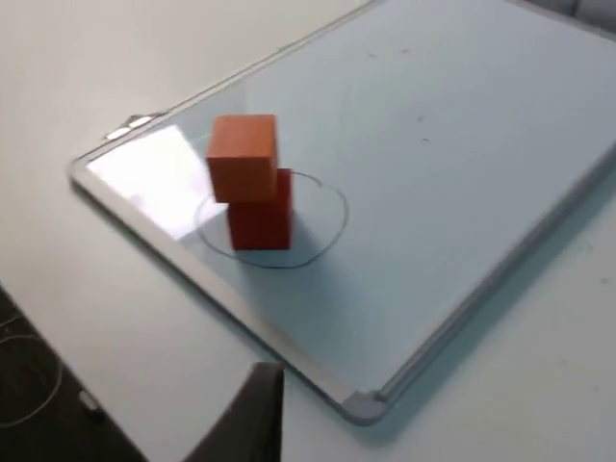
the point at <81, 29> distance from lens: 77.1 centimeters
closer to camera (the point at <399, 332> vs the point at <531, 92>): the point at <399, 332>
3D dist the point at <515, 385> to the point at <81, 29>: 68.1 centimeters
